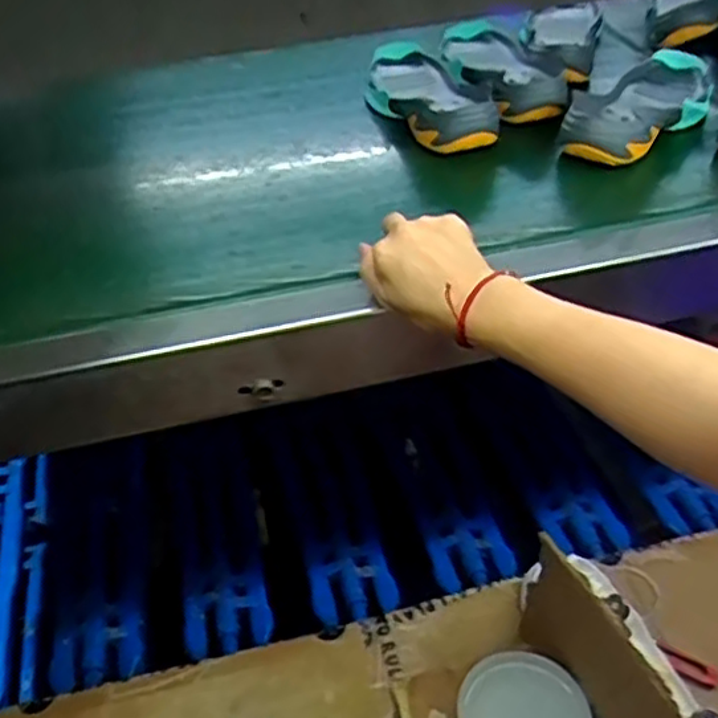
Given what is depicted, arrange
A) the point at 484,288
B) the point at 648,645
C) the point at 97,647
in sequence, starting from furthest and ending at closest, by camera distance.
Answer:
the point at 97,647 > the point at 648,645 > the point at 484,288

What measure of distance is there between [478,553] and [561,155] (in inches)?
17.93

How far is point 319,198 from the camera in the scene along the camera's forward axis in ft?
2.36

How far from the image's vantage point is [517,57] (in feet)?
3.00

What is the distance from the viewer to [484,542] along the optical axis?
0.92 m

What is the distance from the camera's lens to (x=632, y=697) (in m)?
0.59

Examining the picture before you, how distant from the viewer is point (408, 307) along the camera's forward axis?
21.34 inches

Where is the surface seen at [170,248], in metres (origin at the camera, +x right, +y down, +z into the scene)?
(-0.163, -0.096, 0.665)

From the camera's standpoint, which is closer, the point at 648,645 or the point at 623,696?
the point at 623,696

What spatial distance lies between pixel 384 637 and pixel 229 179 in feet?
1.57

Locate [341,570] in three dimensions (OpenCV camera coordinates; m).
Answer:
(-0.021, 0.242, 0.883)

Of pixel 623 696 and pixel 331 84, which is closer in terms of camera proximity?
pixel 623 696

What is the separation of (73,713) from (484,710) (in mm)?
390

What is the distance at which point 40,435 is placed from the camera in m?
0.58

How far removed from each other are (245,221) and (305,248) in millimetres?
76

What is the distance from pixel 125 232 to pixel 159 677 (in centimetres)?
43.3

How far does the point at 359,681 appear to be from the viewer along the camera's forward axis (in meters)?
0.74

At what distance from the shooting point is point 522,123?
78.1 centimetres

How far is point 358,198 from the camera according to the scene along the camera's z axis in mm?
715

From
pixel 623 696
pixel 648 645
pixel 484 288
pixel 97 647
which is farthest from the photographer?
pixel 97 647

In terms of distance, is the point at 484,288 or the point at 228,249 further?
the point at 228,249

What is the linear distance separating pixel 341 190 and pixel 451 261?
0.23 metres

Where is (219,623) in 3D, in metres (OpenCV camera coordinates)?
(-0.152, 0.287, 0.836)
